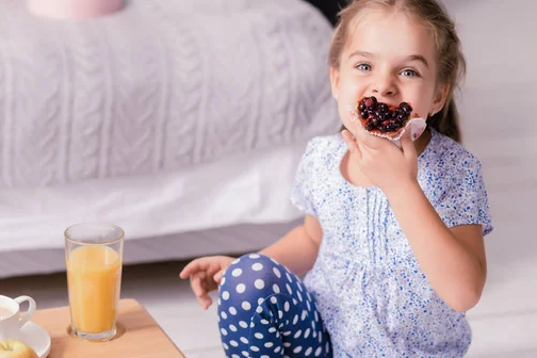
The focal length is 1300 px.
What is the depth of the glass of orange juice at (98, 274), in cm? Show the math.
Opposite edges: (95, 222), (95, 340)
Real size ≈ 14.9 cm
Apparent size = 340 - 222 = 118 px
Distance from the camera = focal length * real size / apparent size = 1300 * 14.9 / 118 = 164.2 cm
